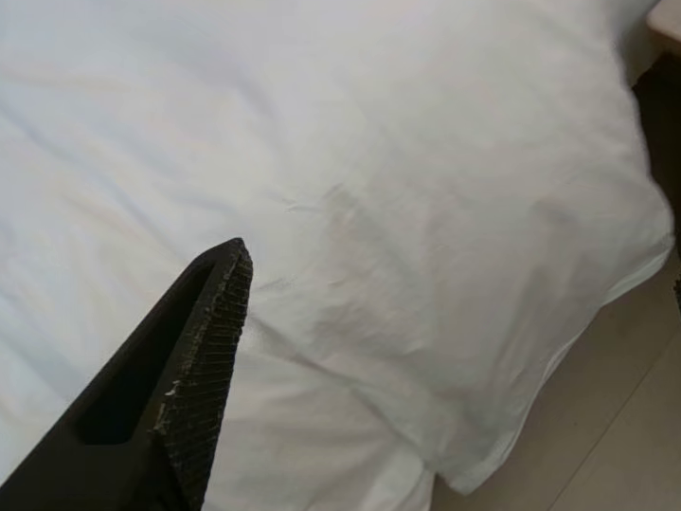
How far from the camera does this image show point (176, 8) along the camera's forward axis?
481 millimetres

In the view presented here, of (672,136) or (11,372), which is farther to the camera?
(672,136)

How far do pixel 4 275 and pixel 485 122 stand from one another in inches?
13.16

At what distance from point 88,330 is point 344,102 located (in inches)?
8.65

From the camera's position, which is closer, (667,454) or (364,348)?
(364,348)

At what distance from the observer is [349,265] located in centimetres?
42.6

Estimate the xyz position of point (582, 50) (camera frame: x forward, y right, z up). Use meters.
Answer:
(0.454, 0.186, 0.158)

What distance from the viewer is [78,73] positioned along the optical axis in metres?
0.469

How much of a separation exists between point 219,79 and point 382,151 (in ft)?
0.418

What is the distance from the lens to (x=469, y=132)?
0.437 meters

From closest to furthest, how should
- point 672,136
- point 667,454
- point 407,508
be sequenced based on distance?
point 407,508 → point 667,454 → point 672,136

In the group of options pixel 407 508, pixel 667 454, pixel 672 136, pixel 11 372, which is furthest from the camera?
pixel 672 136

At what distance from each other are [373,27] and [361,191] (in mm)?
121

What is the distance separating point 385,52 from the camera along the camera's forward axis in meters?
0.435

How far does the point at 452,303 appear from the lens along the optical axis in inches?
18.57

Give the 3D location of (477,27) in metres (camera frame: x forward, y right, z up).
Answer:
(0.439, 0.100, 0.165)

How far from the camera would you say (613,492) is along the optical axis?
832mm

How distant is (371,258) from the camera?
16.97 inches

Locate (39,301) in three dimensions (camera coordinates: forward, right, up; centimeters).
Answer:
(40.2, -18.4, -2.9)

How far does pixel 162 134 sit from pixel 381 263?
174 mm

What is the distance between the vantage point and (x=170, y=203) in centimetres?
42.3

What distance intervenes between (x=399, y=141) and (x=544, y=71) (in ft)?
0.415

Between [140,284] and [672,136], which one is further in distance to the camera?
[672,136]
